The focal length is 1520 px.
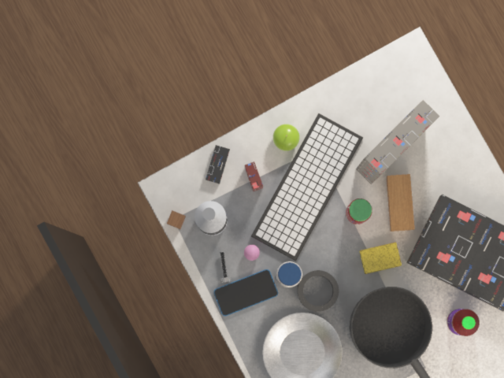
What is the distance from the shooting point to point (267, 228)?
3850mm

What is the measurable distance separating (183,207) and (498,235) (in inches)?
31.38

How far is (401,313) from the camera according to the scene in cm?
384.4

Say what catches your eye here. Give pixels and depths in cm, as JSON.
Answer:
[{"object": "pot", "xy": [391, 328], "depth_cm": 384.1}, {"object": "jar", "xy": [289, 274], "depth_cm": 371.7}]

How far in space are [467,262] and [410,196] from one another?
217 mm

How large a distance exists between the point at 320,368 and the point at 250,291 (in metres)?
0.262

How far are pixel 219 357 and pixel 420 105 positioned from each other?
1.285 metres

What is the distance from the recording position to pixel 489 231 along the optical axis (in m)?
3.810

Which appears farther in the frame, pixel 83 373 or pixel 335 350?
pixel 83 373

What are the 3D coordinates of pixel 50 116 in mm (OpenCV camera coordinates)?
(-607, -220, 4596)

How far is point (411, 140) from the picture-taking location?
3.579 metres

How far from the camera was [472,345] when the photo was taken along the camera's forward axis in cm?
384.2

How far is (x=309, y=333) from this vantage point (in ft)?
12.599

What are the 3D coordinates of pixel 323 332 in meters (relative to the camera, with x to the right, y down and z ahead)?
(0.179, 0.362, 3.834)

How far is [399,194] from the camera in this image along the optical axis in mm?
3835

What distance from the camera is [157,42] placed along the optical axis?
4613 mm

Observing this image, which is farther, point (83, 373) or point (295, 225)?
point (83, 373)
